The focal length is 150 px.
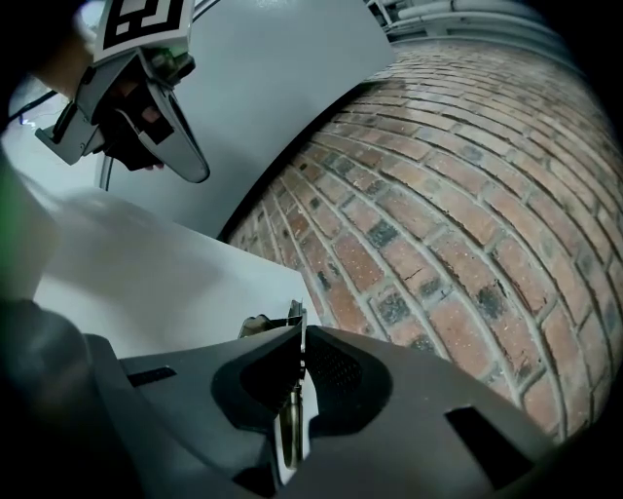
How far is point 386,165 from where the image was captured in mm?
255

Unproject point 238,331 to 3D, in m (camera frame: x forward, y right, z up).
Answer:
(0.127, -0.072, -0.080)

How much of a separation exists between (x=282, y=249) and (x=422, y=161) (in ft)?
1.186

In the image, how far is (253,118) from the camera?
0.346m

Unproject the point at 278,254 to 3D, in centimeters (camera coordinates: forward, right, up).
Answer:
(37.3, -8.2, -0.9)

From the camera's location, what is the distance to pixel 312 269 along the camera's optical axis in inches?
11.42

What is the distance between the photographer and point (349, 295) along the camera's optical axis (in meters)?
0.226

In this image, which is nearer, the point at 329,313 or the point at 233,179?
the point at 329,313

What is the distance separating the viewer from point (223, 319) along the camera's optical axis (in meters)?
0.123

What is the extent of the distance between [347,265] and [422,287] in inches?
4.78

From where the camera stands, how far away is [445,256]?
15.6 centimetres

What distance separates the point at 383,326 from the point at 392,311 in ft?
0.080

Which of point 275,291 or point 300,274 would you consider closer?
point 275,291

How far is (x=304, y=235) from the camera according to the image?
0.337m

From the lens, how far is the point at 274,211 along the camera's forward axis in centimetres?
46.5

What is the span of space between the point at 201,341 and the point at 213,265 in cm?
8.8

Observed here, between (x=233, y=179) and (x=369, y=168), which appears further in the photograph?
(x=233, y=179)
